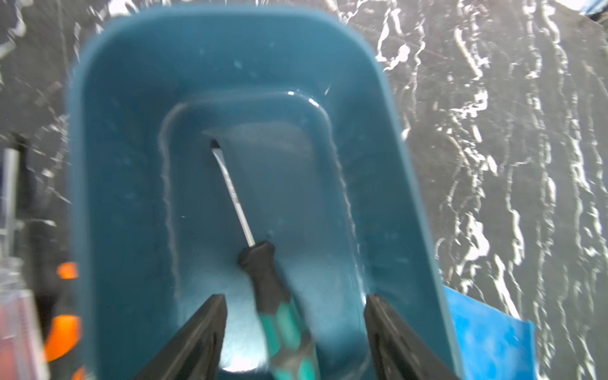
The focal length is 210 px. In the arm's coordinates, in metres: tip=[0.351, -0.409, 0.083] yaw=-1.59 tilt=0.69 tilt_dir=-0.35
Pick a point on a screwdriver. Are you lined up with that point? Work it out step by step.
Screwdriver: pixel (266, 273)
Where the gripper would land if lowered straight down: (277, 278)
Offset right in the image ≈ -0.007 m
Offset up in the image ≈ 0.003 m
Image right, in the arm's axes = (cos(yaw), sin(yaw)) = (cos(-1.59), sin(-1.59)) = (-0.019, -1.000)
Image up, in the arm's axes = (-sin(yaw), cos(yaw)) = (1.000, -0.019)
Move = offset right · image right + offset up · image up = -0.007 · (-0.019, -1.000) + 0.003 · (1.000, -0.019) = (0.003, 0.007) m
Target = tip + move = (0.351, -0.409) + (0.003, 0.007) = (0.354, -0.402) m
Distance to move = √(0.003² + 0.007²) = 0.008 m
Lined up (within 0.02 m)? 0.008 < 0.02, so yes
